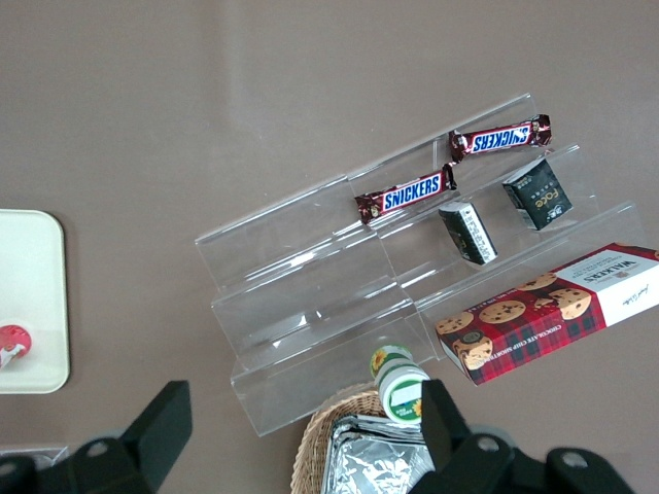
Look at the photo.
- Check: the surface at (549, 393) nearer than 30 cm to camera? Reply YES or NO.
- NO.
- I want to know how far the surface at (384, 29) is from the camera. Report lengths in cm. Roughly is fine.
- Around 55 cm.
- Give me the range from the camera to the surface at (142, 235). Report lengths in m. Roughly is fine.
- Around 0.56 m.
